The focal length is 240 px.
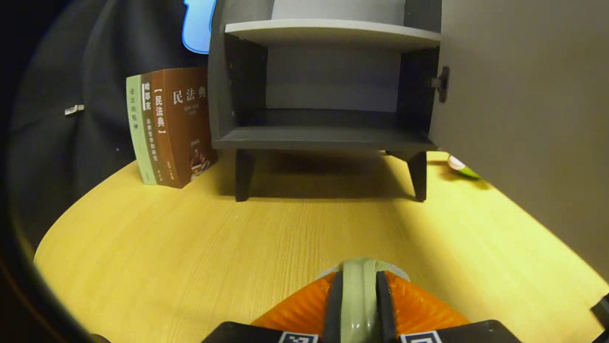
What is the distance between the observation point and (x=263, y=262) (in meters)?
0.27

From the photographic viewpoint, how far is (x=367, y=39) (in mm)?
337

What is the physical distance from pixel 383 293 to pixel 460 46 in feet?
1.06

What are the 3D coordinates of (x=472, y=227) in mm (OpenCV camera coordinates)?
(260, 107, 297)

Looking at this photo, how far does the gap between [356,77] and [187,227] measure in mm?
505

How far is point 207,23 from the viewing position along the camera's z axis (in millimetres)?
583

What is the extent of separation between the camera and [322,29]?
0.941ft

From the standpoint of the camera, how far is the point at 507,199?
1.141ft

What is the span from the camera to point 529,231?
25.4cm

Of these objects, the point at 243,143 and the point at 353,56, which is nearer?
the point at 243,143

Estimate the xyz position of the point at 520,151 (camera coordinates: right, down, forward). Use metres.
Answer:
(0.181, -0.018, 0.139)

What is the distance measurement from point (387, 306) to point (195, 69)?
538mm

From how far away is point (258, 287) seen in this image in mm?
235

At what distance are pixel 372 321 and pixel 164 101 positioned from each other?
47.1 cm

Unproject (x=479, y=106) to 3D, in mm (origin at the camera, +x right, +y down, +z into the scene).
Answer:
(187, -81, 196)

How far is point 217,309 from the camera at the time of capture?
0.20 metres

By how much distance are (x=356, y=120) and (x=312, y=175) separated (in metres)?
0.15

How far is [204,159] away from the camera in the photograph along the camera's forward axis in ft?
1.73

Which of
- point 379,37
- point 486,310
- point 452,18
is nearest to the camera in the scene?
point 486,310

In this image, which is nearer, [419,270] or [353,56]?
[419,270]

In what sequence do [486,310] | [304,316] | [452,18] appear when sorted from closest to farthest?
[304,316]
[486,310]
[452,18]

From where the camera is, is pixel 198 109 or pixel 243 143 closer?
pixel 243 143

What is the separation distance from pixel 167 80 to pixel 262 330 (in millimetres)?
462
